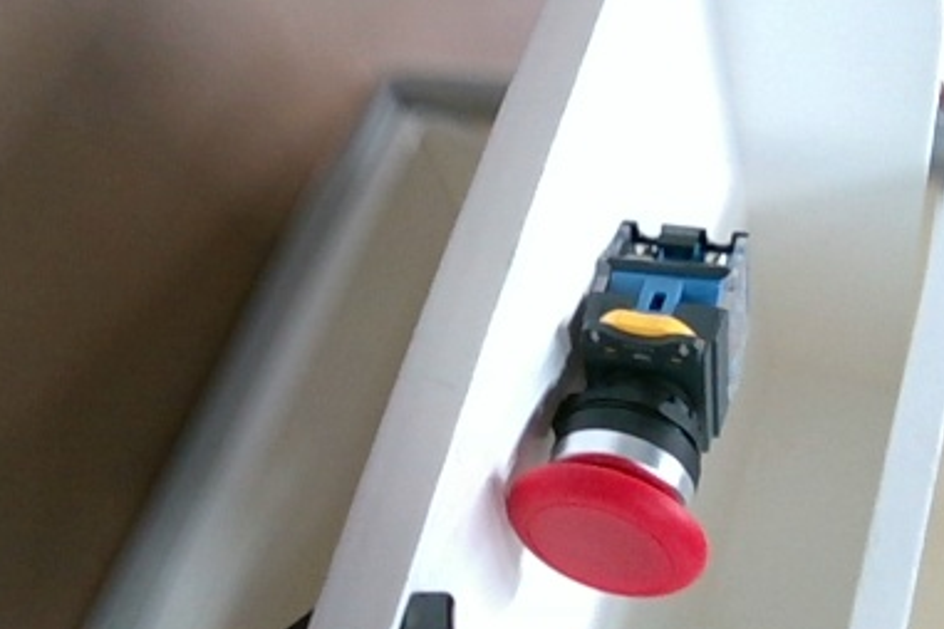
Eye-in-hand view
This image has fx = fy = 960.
Question: What's the grasp width for the red-capped button near (613, 528)?
A. 7.4 centimeters
B. 3.8 centimeters
Answer: B.

Question: What's the range from the camera to the red-capped button near (613, 528)?
A. 18.2 centimeters
B. 30.2 centimeters
Answer: A.

